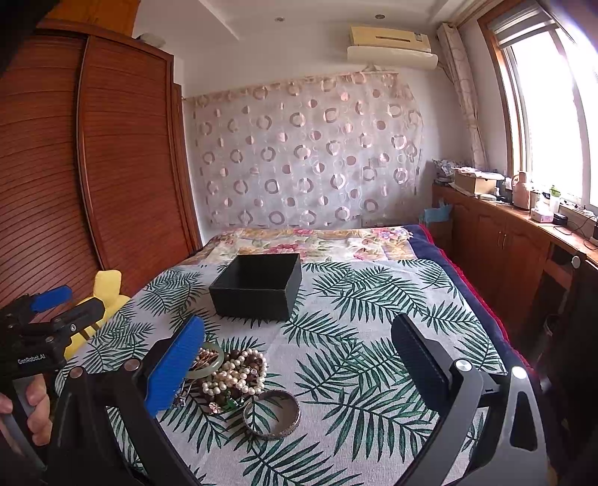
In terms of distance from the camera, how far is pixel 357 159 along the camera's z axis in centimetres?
197.9

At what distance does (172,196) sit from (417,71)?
2452 mm

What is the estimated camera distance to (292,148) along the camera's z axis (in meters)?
2.02

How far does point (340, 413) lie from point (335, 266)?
0.33 metres

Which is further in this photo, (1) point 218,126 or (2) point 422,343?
(1) point 218,126

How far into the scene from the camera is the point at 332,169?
205.7 cm

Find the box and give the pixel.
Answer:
[258,286]

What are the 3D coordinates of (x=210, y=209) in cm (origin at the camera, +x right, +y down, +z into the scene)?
(-94.8, -47.0, 234.7)

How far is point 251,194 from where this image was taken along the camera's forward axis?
7.355 ft

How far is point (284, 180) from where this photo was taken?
214.9 centimetres

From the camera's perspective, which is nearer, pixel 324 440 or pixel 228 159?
pixel 324 440

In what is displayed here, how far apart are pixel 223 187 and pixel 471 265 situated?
2378 millimetres

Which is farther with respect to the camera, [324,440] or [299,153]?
[299,153]

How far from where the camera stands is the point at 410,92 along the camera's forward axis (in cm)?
161.7

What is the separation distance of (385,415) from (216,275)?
1.464ft

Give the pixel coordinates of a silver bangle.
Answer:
(272, 413)

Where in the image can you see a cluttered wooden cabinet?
[505, 239]

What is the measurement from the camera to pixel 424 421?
0.516 feet

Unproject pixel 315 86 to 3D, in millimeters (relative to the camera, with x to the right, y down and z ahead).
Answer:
(163, -1553, 1751)

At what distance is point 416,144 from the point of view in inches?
71.30
